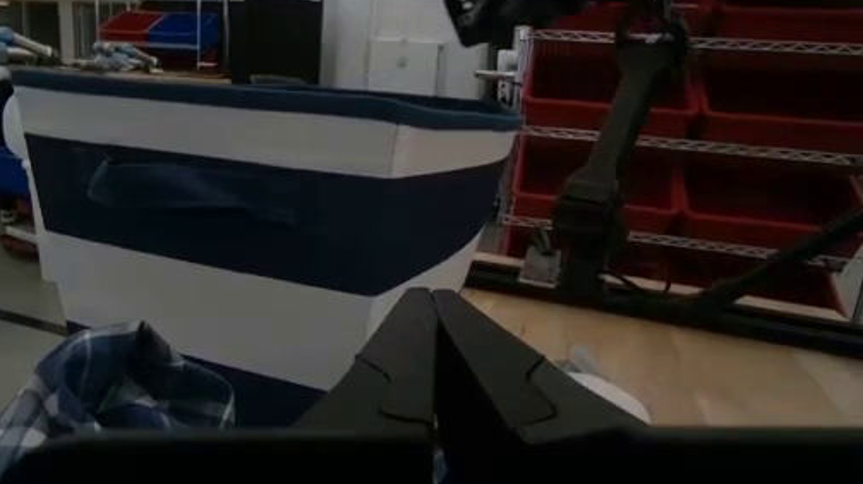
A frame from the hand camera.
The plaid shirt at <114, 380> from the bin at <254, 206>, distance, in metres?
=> 0.121 meters.
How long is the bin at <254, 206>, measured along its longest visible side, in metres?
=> 0.285 meters.
